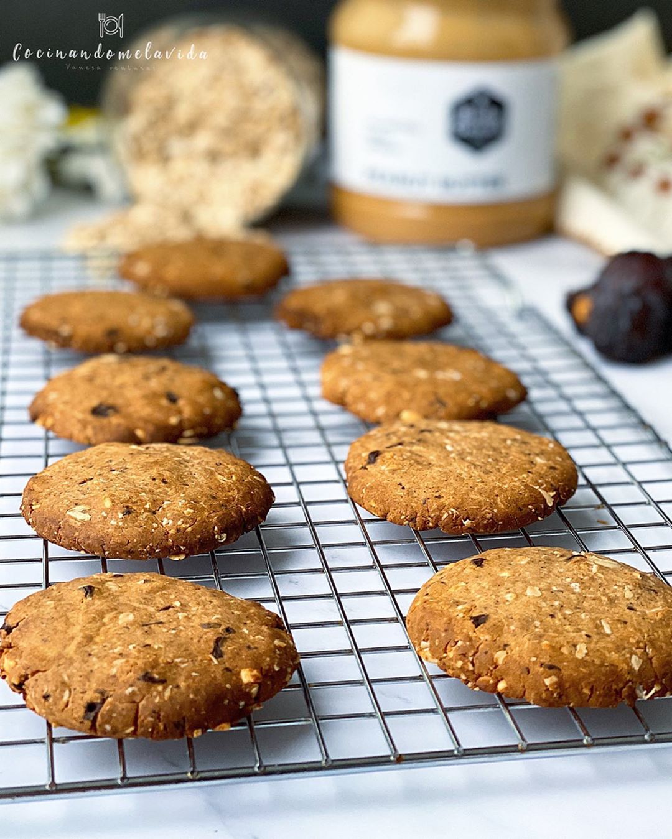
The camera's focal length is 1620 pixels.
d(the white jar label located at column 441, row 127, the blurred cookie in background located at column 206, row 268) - 0.138 m
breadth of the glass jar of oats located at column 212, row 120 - 0.101 m
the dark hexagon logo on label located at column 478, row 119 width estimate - 0.026 m
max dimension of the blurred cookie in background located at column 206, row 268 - 0.069 m
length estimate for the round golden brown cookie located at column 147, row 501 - 0.078 m
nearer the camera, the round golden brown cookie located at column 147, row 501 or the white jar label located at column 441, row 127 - The round golden brown cookie
